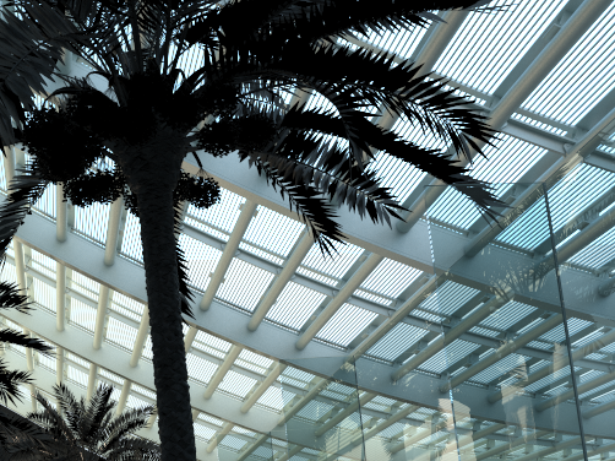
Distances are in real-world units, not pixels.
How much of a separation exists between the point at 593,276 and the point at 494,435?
691 millimetres

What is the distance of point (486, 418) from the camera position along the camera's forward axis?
407 cm

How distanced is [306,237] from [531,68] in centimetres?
545

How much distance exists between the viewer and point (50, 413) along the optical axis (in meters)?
25.4

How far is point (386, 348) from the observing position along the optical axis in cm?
641

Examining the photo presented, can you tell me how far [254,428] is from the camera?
25.2 metres

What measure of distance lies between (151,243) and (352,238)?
6.78 m

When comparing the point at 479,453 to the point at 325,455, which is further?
the point at 325,455

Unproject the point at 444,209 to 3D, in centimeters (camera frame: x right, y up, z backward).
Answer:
(53, 7, -434)

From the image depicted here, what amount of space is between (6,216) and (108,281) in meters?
10.3

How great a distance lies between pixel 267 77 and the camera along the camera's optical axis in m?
8.20

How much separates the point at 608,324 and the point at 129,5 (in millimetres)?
4961

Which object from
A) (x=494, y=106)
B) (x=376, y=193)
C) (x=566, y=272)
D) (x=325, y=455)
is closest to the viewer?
(x=566, y=272)

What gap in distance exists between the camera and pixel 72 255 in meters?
19.5

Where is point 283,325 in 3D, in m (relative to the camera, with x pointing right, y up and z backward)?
(-0.44, -1.76, -19.98)

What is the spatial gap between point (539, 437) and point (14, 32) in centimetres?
383

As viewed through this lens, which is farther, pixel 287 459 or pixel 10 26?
pixel 287 459

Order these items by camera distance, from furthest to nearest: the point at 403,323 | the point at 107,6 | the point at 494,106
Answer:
the point at 494,106, the point at 107,6, the point at 403,323

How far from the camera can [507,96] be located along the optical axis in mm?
11056

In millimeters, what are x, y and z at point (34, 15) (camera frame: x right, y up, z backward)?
(-1596, 1236, -6465)

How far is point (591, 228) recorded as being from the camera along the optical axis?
4111 mm

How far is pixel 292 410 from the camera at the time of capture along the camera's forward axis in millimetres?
6833

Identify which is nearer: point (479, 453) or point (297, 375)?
point (479, 453)
